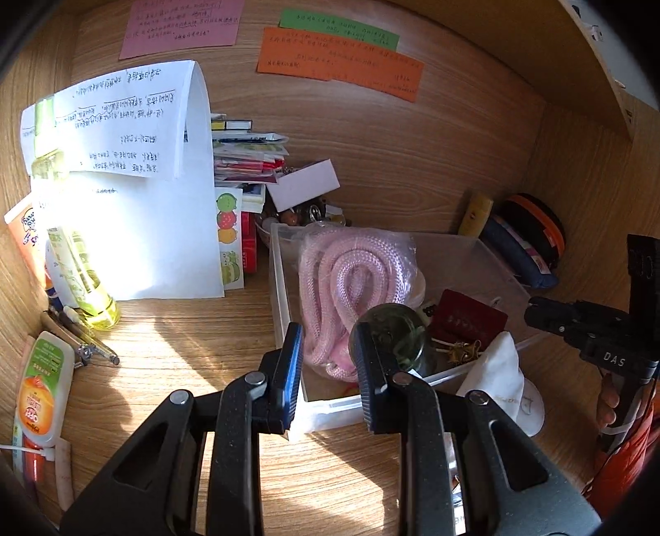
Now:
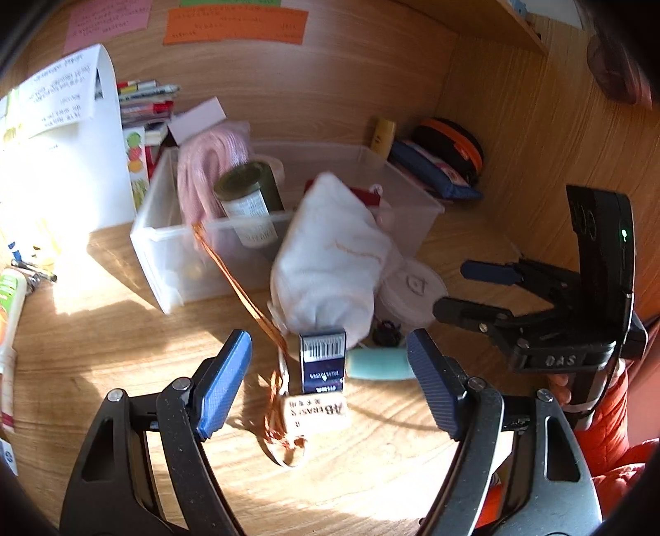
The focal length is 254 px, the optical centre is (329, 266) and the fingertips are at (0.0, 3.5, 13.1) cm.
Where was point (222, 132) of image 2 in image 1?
[381, 251]
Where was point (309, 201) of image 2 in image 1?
[489, 364]
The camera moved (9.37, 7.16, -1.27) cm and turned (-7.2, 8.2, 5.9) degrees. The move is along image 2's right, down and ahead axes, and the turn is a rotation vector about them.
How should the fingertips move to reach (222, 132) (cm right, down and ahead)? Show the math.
In image 1: (381, 251)
Lens distortion: too large to triangulate
Depth ~ 17.0 cm
Right of the camera ~ -8.6 cm
Down from the camera ~ -10.7 cm
Offset = (right, down, depth) - fingertips = (-8.6, -10.7, 17.0) - (0.0, 3.5, 13.1) = (-8.6, -14.2, 3.9) cm
Between the fingers? no
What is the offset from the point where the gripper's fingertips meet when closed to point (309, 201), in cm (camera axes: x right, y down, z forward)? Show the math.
In image 1: (489, 364)
Lens distortion: too large to triangulate
Depth ~ 15.0 cm
Right of the camera = (x - centre x) * depth / focal length = (309 - 329) * 15.0 / 254 = -1.2 cm
Down from the camera = (y - centre y) * depth / focal length = (201 - 266) * 15.0 / 254 = -3.8 cm
Offset = (right, down, depth) - fingertips = (-1.2, -3.8, 15.0) - (0.0, 3.5, 13.1) = (-1.2, -7.3, 1.9) cm
Between the fingers? no
